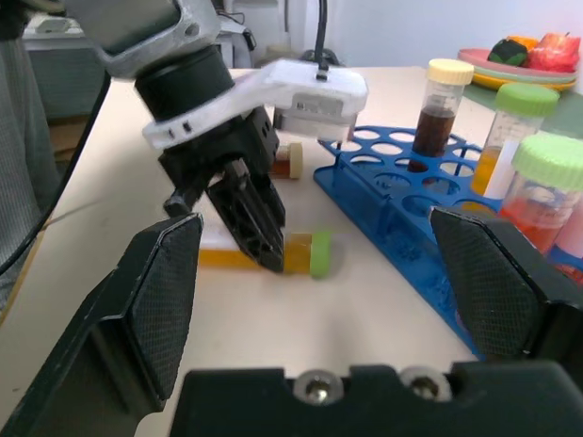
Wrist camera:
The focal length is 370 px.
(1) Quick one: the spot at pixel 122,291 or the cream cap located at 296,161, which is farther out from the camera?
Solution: the cream cap located at 296,161
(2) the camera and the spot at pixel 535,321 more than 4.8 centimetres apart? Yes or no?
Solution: yes
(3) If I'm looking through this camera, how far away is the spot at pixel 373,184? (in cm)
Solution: 27.2 centimetres
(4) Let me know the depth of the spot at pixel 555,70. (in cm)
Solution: 62.3 centimetres
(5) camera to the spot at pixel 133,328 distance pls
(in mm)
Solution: 62 millimetres
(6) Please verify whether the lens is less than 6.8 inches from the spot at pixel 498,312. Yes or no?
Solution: yes
